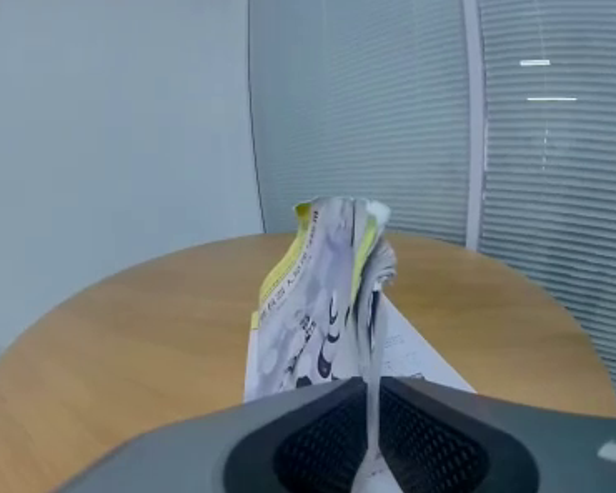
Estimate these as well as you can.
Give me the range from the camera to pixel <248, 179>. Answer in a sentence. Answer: The camera's distance to pixel <248, 179> comes out to 138 cm.
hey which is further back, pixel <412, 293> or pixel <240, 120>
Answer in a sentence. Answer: Checking pixel <412, 293> against pixel <240, 120>, the farther from the camera turns out to be pixel <240, 120>.
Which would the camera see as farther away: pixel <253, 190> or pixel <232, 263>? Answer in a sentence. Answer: From the camera's viewpoint, the farther of pixel <253, 190> and pixel <232, 263> is pixel <253, 190>.
